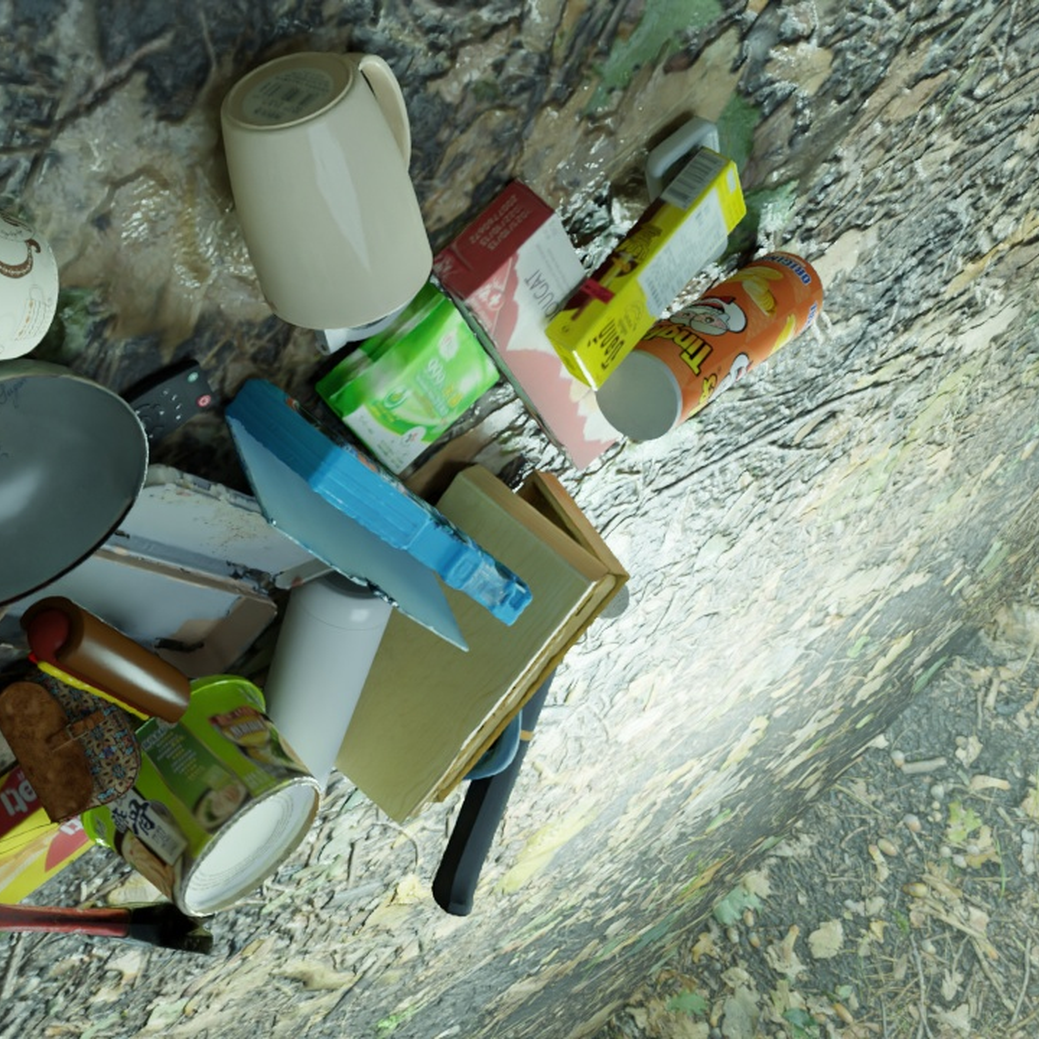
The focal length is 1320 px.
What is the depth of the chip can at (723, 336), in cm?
90.9
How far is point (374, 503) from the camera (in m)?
0.769
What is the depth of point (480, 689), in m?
0.921
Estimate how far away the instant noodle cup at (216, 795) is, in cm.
86.3
